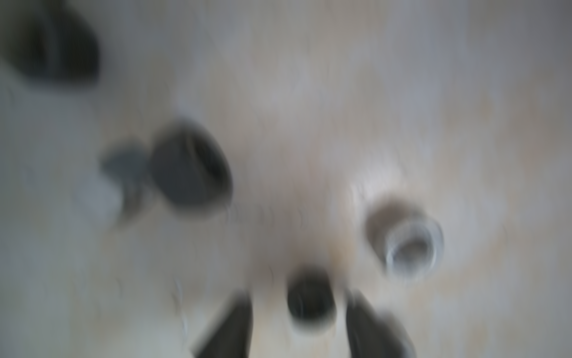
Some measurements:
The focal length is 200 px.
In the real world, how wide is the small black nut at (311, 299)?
2 cm

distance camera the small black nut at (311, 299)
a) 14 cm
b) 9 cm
b)

